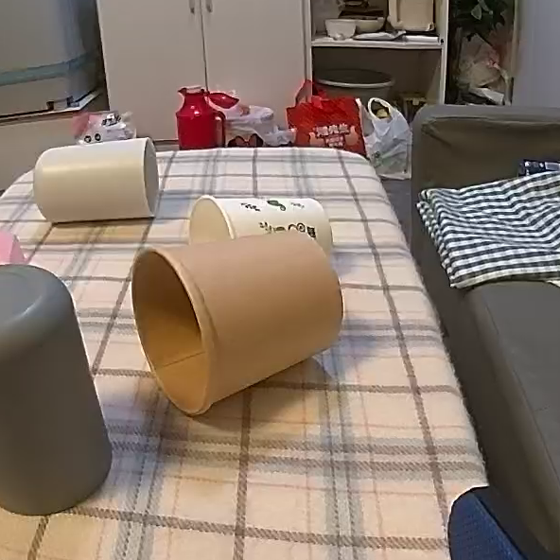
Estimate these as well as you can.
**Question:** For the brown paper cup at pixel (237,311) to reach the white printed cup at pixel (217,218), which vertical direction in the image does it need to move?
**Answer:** Up.

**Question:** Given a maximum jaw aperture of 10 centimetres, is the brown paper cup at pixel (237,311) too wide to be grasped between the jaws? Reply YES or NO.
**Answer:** NO.

